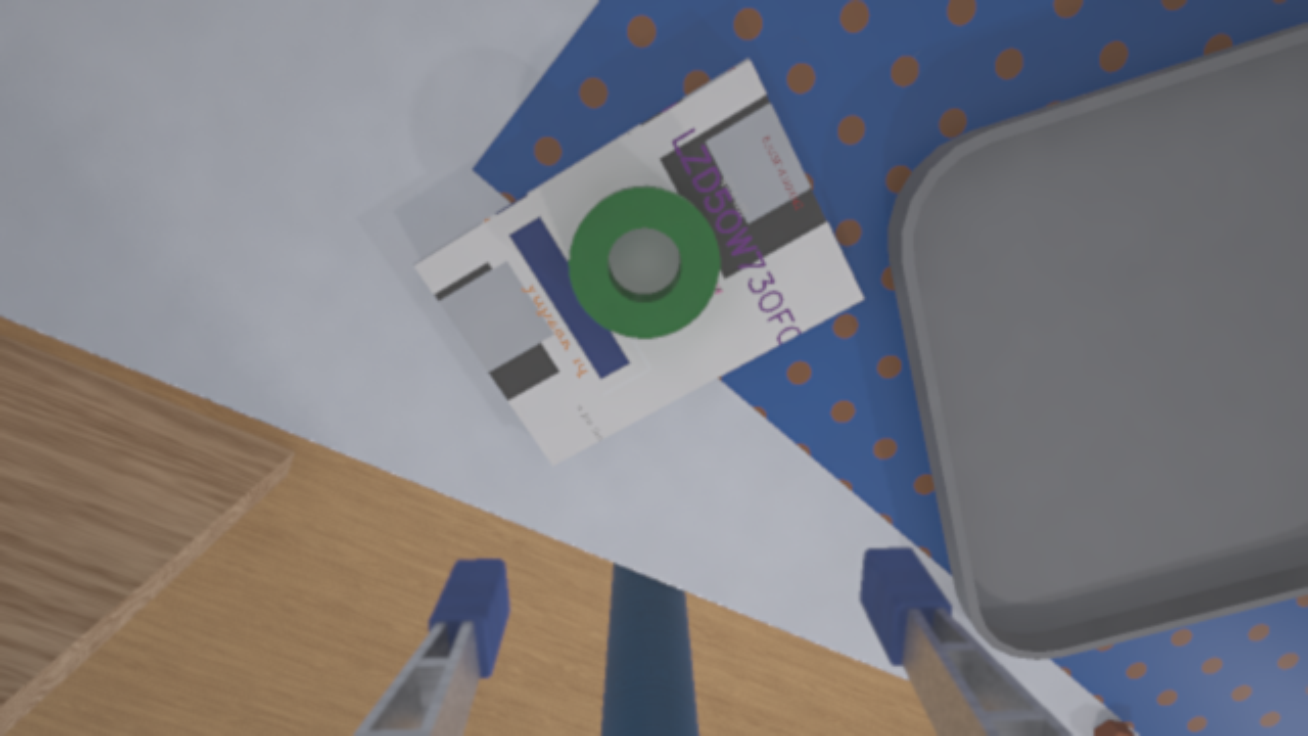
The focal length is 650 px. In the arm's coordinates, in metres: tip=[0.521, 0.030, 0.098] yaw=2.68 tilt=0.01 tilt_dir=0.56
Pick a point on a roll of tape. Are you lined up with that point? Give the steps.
Roll of tape: at (636, 305)
Where the gripper would land: (660, 331)
Error right in the picture ≈ -0.011 m
Error up in the picture ≈ 0.018 m
Picture right, in the arm's axes = (cos(yaw), sin(yaw)) = (cos(2.68), sin(2.68)) = (-0.895, 0.445)
Picture up, in the arm's axes = (-sin(yaw), cos(yaw)) = (-0.445, -0.895)
Move = error right · picture right + error up · picture up = -0.011 · (-0.895, 0.445) + 0.018 · (-0.445, -0.895) = (0.002, -0.021) m
New position = tip + move = (0.521, 0.030) + (0.002, -0.021) = (0.523, 0.009) m
Length of the move = √(0.002² + (-0.021)²) = 0.021 m
Lined up (within 0.02 m)? 0.021 ≥ 0.02, so no
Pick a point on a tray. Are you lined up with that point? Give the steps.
Tray: at (1118, 350)
Where the gripper would land: (660, 331)
Error right in the picture ≈ 0.228 m
Error up in the picture ≈ -0.017 m
Picture right, in the arm's axes = (cos(yaw), sin(yaw)) = (cos(2.68), sin(2.68)) = (-0.895, 0.445)
Picture up, in the arm's axes = (-sin(yaw), cos(yaw)) = (-0.445, -0.895)
Move = error right · picture right + error up · picture up = 0.228 · (-0.895, 0.445) + (-0.017) · (-0.445, -0.895) = (-0.196, 0.117) m
New position = tip + move = (0.521, 0.030) + (-0.196, 0.117) = (0.325, 0.147) m
Length of the move = √((-0.196)² + 0.117²) = 0.228 m
Lined up (within 0.02 m)? 0.228 ≥ 0.02, so no
